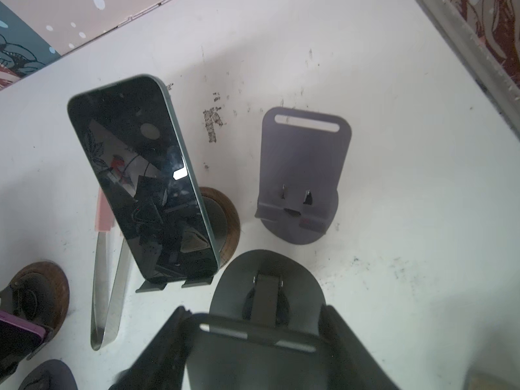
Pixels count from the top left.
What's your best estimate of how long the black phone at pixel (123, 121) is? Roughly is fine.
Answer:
Around 14 centimetres.
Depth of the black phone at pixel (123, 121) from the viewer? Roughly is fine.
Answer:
Around 15 centimetres.
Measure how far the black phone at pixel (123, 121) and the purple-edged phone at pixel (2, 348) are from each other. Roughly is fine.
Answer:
Around 26 centimetres.
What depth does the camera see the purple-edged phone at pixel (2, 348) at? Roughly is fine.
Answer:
Around 21 centimetres.
